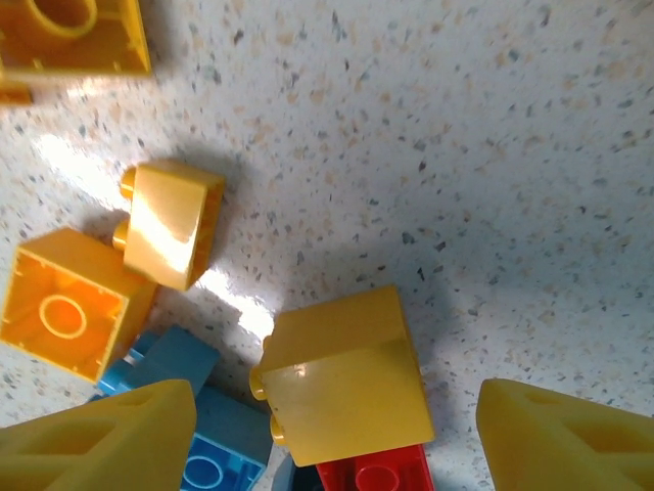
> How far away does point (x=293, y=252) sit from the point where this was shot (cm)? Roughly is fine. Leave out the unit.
12
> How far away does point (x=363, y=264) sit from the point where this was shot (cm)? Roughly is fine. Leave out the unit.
12
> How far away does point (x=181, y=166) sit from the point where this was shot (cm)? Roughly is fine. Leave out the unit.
11
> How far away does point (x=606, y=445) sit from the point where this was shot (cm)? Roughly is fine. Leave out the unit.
7
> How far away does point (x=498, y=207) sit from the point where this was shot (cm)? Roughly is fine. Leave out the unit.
11
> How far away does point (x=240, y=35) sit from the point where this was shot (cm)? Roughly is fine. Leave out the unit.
10
